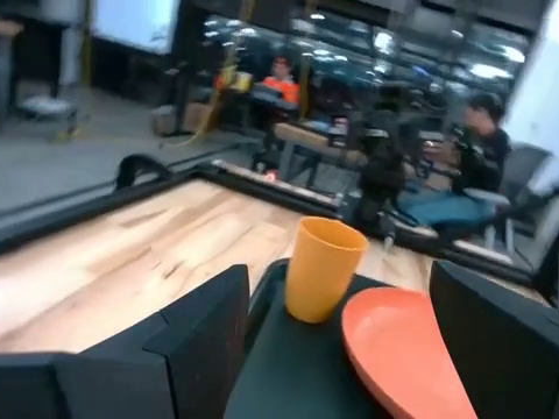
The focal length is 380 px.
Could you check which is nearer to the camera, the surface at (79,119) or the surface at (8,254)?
Looking at the surface at (79,119) and the surface at (8,254), the camera sits closer to the surface at (8,254).
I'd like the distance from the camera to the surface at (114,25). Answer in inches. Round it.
The surface at (114,25) sits 197 in from the camera.
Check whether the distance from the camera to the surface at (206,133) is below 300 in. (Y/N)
Y.
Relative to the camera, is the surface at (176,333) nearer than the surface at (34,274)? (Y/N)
Y.
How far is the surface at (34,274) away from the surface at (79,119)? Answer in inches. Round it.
Taking depth into account, the surface at (34,274) and the surface at (79,119) are 203 in apart.
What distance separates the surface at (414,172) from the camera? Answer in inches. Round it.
In camera coordinates, the surface at (414,172) has a depth of 27 in.
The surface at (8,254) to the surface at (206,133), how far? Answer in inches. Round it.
A straight line from the surface at (8,254) to the surface at (206,133) would be 200 in long.
